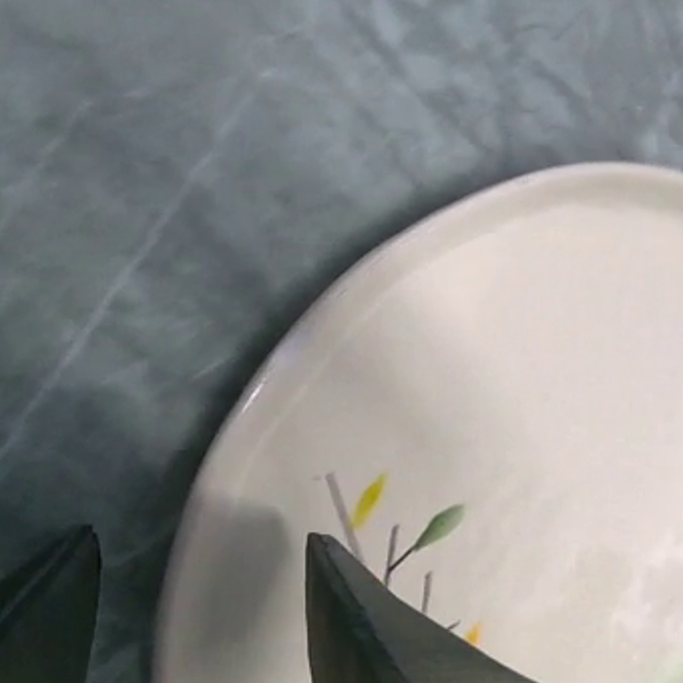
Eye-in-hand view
Measured from the fingertips, the top white plate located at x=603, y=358 is 0.110 meters away.
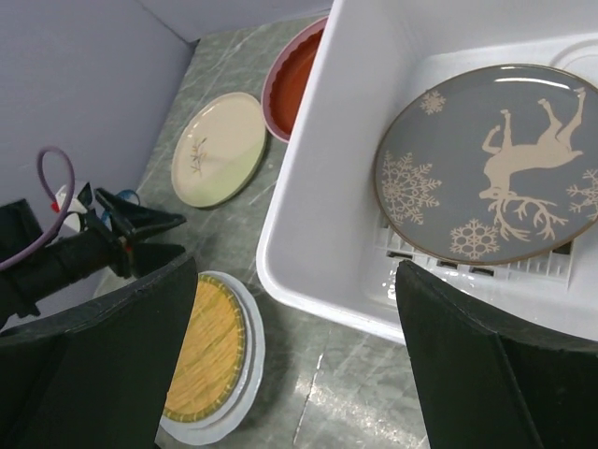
Measured from the fingertips, the yellow woven-lattice round plate located at x=212, y=351 is 0.358 meters away.
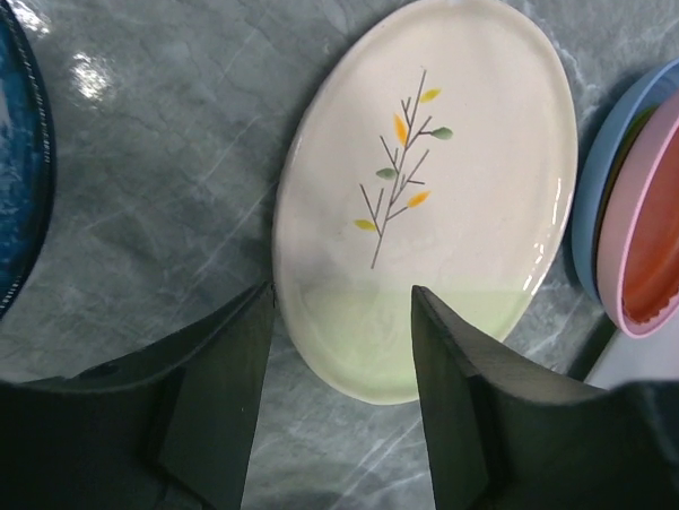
Measured from the fingertips, the small blue-patterned bowl located at x=26, y=122 is 0.096 meters away.
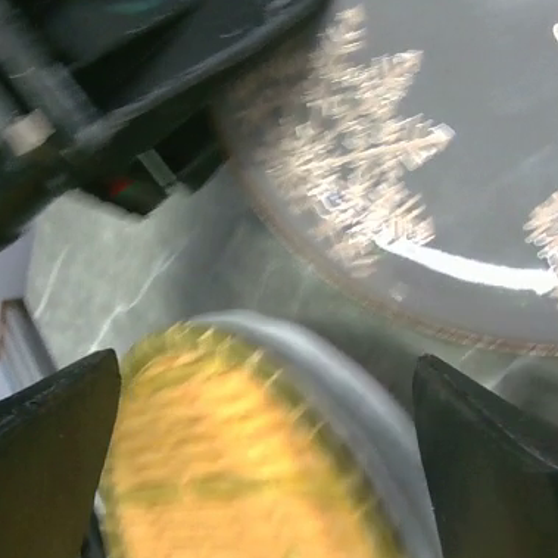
Measured from the fingertips, the dark plate located at x=554, y=217 is 0.083 meters away.
